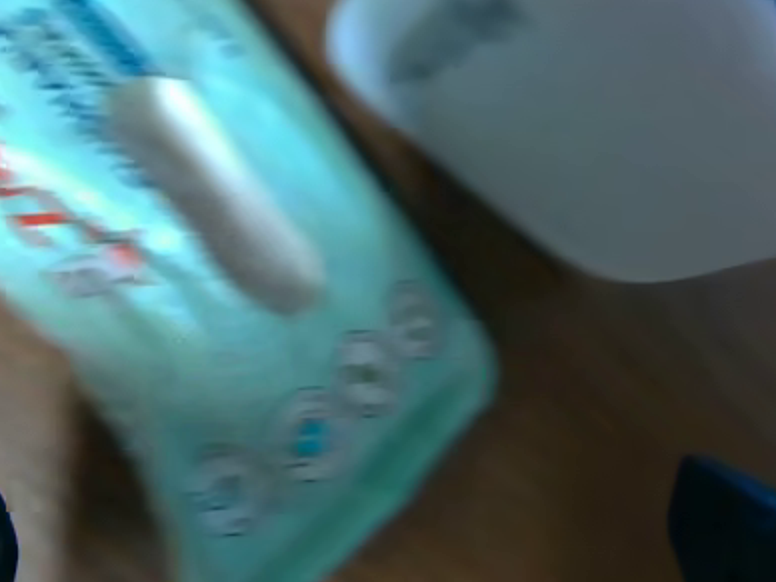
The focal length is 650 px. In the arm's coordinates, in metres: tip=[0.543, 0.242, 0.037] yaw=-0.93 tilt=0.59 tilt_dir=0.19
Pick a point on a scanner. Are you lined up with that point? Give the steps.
Scanner: pixel (647, 99)
Where the gripper would land: (268, 484)
Gap right in the image ≈ 0.046 m
Gap up in the image ≈ 0.065 m
Image right, in the arm's axes = (cos(yaw), sin(yaw)) = (cos(-0.93), sin(-0.93)) = (0.598, -0.802)
Image up, in the arm's axes = (-sin(yaw), cos(yaw)) = (0.802, 0.598)
Move = gap right × image right + gap up × image up = 0.046 × (0.598, -0.802) + 0.065 × (0.802, 0.598) = (0.080, 0.002) m
Target = tip + move = (0.543, 0.242) + (0.080, 0.002) = (0.623, 0.244) m
Distance to move = √(0.080² + 0.002²) = 0.080 m
Lined up (within 0.02 m)? 0.080 ≥ 0.02, so no
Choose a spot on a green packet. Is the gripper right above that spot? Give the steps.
Green packet: pixel (147, 217)
Where the gripper would land: (268, 484)
Gap right in the image ≈ -0.025 m
Gap up in the image ≈ 0.052 m
Image right, in the arm's axes = (cos(yaw), sin(yaw)) = (cos(-0.93), sin(-0.93)) = (0.598, -0.802)
Image up, in the arm's axes = (-sin(yaw), cos(yaw)) = (0.802, 0.598)
Move = gap right × image right + gap up × image up = -0.025 × (0.598, -0.802) + 0.052 × (0.802, 0.598) = (0.027, 0.051) m
Target = tip + move = (0.543, 0.242) + (0.027, 0.051) = (0.570, 0.293) m
Distance to move = √(0.027² + 0.051²) = 0.058 m
Lined up (within 0.02 m)? 0.058 ≥ 0.02, so no
